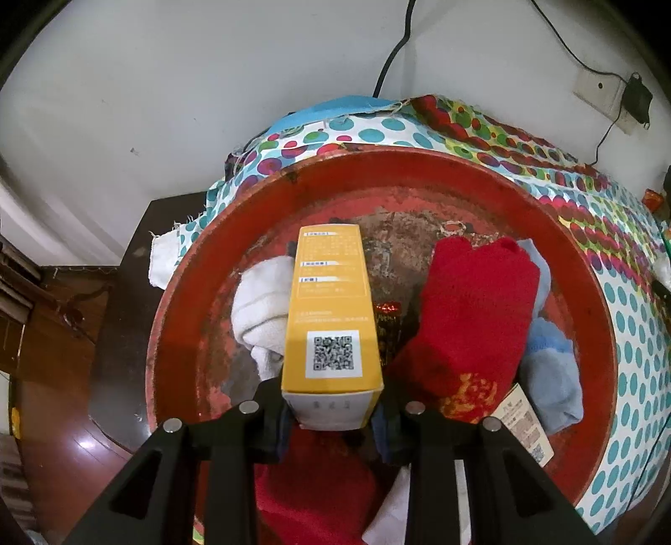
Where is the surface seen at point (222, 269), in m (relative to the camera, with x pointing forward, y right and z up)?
(0.175, -0.079, 0.014)

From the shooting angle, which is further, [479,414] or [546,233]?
[546,233]

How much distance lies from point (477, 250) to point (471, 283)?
0.64 inches

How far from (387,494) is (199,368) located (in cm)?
14.1

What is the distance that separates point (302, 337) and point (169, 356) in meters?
0.107

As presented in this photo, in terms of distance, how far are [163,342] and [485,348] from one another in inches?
6.70

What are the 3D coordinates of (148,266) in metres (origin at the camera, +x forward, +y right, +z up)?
(0.381, -0.331, 0.041)

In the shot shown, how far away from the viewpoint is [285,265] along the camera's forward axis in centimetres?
14.4

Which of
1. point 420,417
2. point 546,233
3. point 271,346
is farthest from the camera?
point 546,233

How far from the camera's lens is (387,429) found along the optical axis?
0.070 metres

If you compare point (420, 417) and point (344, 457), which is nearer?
point (420, 417)

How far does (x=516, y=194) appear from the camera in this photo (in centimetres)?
15.8

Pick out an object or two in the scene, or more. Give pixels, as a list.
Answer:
- glossy yellow carton (331, 310)

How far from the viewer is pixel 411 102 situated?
221 mm

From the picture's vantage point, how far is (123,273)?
0.383 metres

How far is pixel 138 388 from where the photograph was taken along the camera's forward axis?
0.292 metres

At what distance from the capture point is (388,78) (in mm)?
234

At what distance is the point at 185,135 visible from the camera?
0.324 meters
